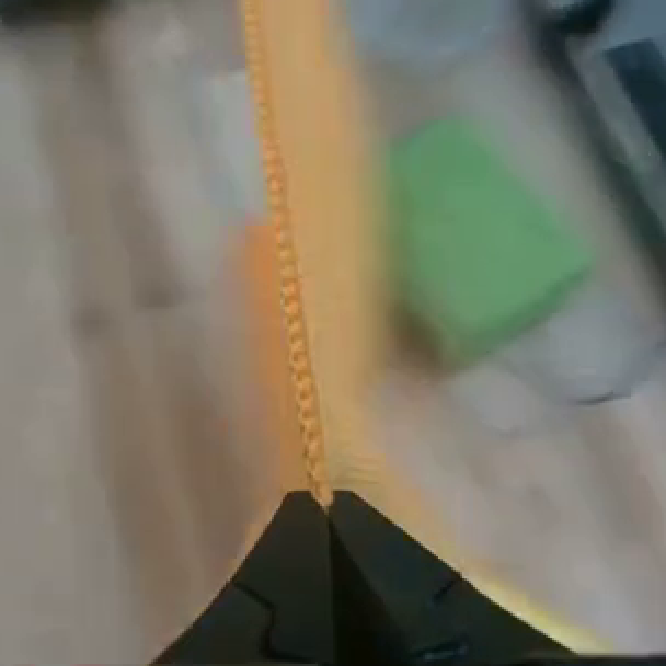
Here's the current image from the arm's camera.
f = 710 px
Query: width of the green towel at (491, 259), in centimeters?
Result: 16.5cm.
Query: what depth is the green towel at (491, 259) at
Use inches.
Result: 18.9in.
